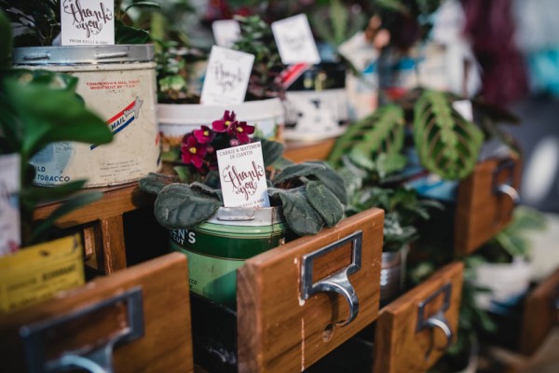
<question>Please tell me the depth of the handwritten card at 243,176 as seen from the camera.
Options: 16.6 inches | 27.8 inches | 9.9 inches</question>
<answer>27.8 inches</answer>
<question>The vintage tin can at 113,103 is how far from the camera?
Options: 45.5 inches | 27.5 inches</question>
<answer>27.5 inches</answer>
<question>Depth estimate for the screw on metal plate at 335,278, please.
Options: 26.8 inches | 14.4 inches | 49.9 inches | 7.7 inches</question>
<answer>26.8 inches</answer>
